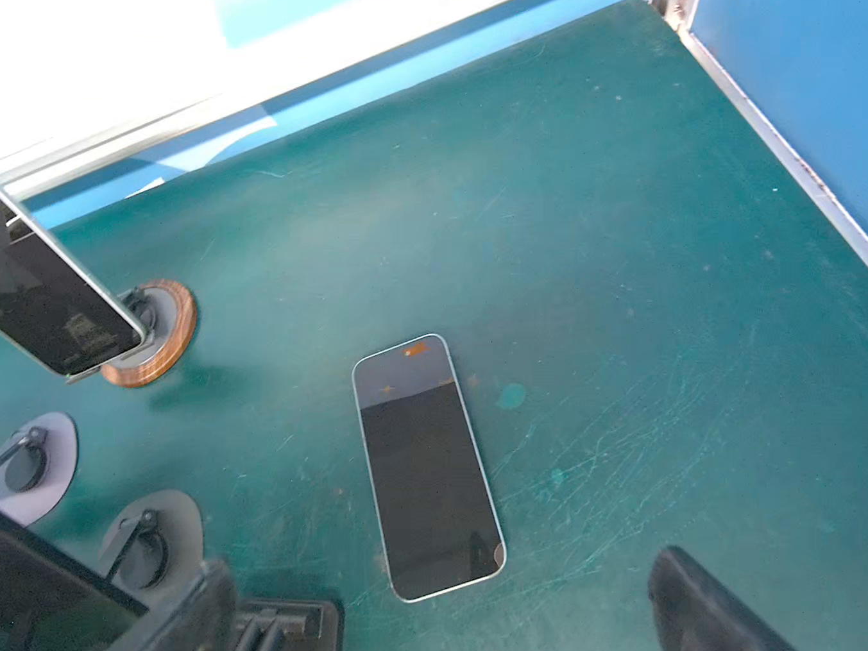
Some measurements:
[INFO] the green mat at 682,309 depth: 28.4 centimeters
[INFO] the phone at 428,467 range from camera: 27.6 centimeters
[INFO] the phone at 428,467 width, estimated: 7.3 centimeters
